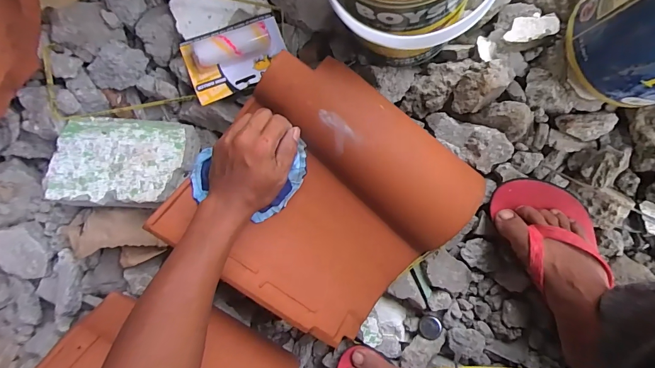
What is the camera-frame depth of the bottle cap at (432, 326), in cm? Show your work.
Edge pixels: (430, 315), (430, 340)
Real span across the view ≈ 3.8 cm
Span in pixels = 340 - 315 = 25 px
Focal length ≈ 350 px
Distance = focal length * real span / span in pixels = 350 * 3.8 / 25 = 53.2 cm
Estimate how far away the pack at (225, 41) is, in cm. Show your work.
Edge pixels: (188, 75), (283, 40)
Real span across the view ≈ 14.2 cm
Span in pixels = sqrt((283 - 188)^2 + (75 - 40)^2) = 101 px
Distance = focal length * real span / span in pixels = 350 * 14.2 / 101 = 49.2 cm
